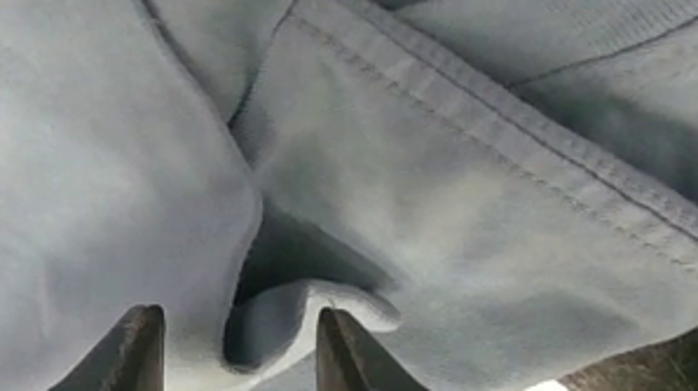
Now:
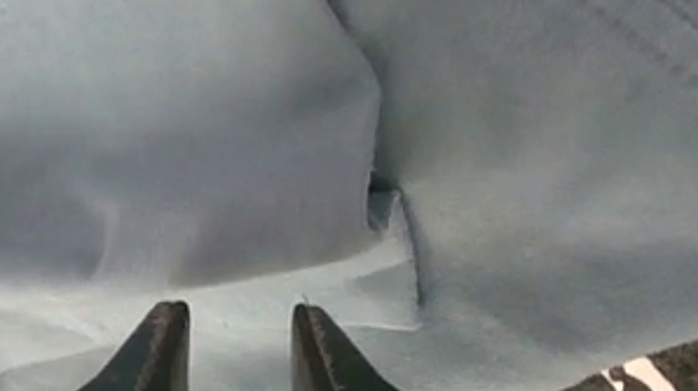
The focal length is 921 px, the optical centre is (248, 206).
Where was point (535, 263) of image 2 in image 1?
[441, 315]
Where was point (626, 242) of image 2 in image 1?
[515, 297]
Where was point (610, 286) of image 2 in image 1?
[505, 333]
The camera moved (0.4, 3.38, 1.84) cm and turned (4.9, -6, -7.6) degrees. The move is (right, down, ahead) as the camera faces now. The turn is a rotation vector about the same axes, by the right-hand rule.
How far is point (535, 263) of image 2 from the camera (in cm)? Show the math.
In image 1: (441, 315)
Lens distortion: small
Without the rotation = (441, 315) rotated by (-4.9, 6, 7.6) degrees = (526, 432)
Disparity in y = 432 - 263 = 169 px
Pixels from centre = 432 - 206 = 226 px
Depth = (focal length * move down - pixels from centre * move ahead) / disparity = (921 * 3.38 - 226 * 1.84) / 169 = (3112.98 - 415.84) / 169 = 2697.14 / 169 = 16.0 cm
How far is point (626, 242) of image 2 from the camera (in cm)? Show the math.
In image 1: (515, 297)
Lens distortion: small
Without the rotation = (515, 297) rotated by (-4.9, 6, 7.6) degrees = (607, 425)
Disparity in y = 425 - 242 = 183 px
Pixels from centre = 425 - 206 = 219 px
Depth = (focal length * move down - pixels from centre * move ahead) / disparity = (921 * 3.38 - 219 * 1.84) / 183 = (3112.98 - 402.96) / 183 = 2710.02 / 183 = 14.8 cm
